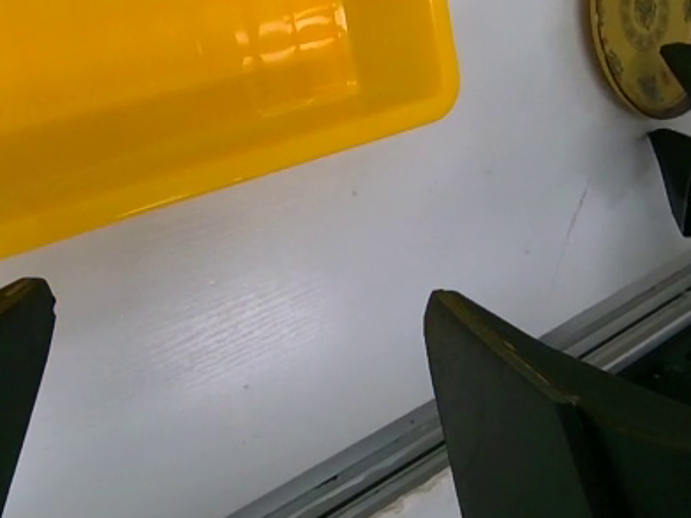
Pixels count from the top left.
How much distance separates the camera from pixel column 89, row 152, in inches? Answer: Approximately 11.3 in
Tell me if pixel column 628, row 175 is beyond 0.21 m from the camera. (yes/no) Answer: Yes
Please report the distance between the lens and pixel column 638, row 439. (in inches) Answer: Approximately 2.8 in
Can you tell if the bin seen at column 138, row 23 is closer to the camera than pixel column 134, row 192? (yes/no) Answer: No
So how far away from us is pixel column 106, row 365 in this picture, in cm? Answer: Approximately 30.7 cm
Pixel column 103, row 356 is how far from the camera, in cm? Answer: Approximately 30.5 cm
